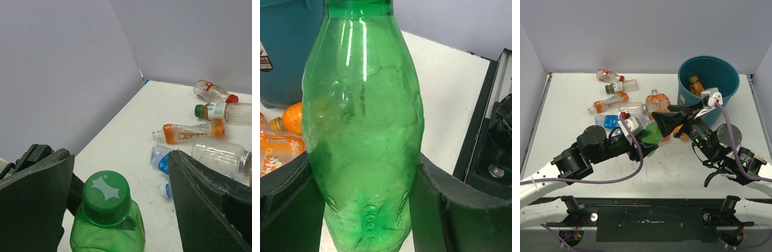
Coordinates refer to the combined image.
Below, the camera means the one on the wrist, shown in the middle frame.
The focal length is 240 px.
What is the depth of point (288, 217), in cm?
7.8
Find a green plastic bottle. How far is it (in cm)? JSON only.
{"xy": [362, 119], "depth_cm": 8.7}
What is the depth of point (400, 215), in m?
0.113
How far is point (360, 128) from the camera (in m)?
0.089
